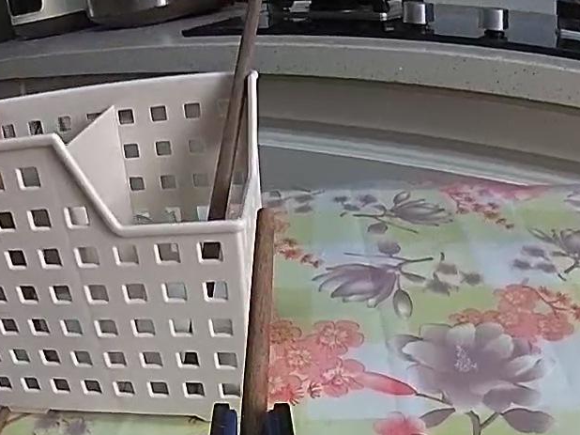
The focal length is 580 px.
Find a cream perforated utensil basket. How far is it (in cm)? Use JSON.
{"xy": [76, 283], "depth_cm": 23.7}
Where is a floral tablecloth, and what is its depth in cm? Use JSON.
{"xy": [573, 377], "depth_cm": 27.4}
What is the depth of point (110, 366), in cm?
26.1
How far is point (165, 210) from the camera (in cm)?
29.8
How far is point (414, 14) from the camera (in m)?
0.66
